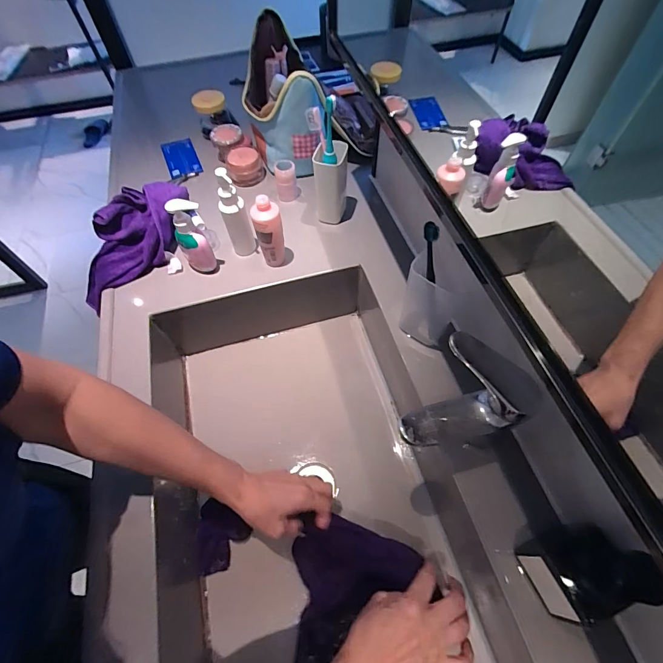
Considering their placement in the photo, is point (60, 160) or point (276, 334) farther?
point (60, 160)

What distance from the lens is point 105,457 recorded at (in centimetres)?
36.1

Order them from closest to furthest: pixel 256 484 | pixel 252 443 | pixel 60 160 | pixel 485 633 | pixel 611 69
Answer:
pixel 256 484, pixel 485 633, pixel 252 443, pixel 611 69, pixel 60 160

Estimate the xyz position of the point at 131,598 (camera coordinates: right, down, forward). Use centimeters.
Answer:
(-22.1, 29.5, 40.0)

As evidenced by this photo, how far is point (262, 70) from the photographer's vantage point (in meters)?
0.773

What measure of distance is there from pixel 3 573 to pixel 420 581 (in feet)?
1.268

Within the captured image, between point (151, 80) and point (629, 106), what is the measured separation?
1880 millimetres

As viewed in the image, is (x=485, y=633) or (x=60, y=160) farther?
(x=60, y=160)

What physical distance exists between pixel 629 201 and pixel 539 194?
1.856 meters

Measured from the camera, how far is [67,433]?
336mm

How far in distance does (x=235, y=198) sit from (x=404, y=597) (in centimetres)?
56.5

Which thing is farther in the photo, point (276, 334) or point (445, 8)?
point (445, 8)

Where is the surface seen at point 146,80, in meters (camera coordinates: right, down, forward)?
(-0.562, -0.760, 1.097)

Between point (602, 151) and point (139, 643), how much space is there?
2117 mm

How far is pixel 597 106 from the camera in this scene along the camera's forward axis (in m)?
1.631

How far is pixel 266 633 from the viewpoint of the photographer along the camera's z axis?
19.43 inches

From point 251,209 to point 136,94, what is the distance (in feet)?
3.542

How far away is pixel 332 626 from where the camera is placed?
48.2 centimetres

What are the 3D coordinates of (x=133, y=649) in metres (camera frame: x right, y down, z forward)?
(-0.205, 0.329, 0.374)

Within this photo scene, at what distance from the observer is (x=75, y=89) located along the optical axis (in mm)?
1963

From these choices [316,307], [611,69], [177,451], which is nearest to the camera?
[177,451]

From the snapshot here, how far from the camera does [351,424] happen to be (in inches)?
24.97

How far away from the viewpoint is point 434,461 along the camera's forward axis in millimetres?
575
